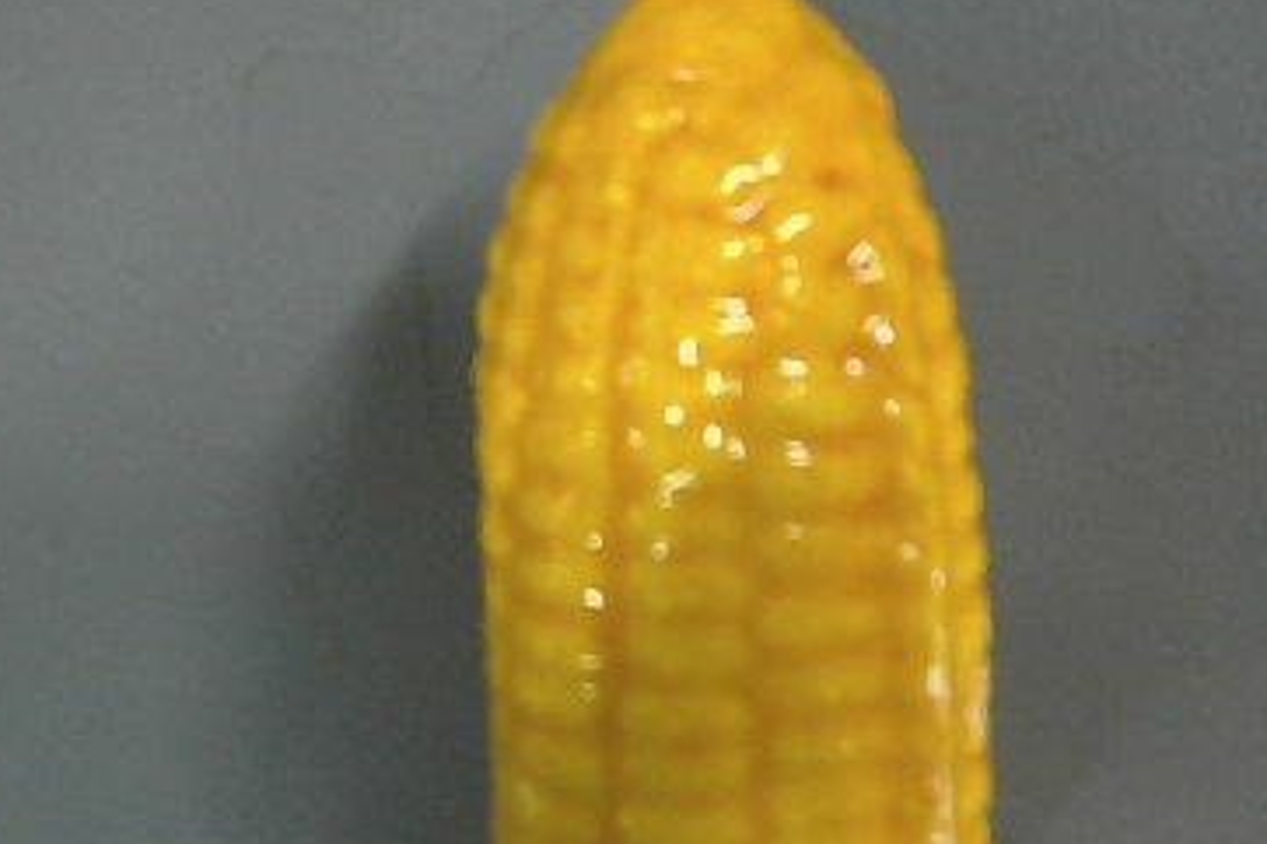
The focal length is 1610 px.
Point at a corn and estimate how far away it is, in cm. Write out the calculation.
Pixel: (733, 551)
Edge pixels: (484, 499), (977, 484)
Apparent size = sqrt((977 - 484)^2 + (499 - 484)^2) = 493 px
Real size ≈ 4.0 cm
Depth = focal length * real size / apparent size = 1610 * 4.0 / 493 = 13.1 cm
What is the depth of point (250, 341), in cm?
18.7
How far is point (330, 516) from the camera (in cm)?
18.8
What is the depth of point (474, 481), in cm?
18.6
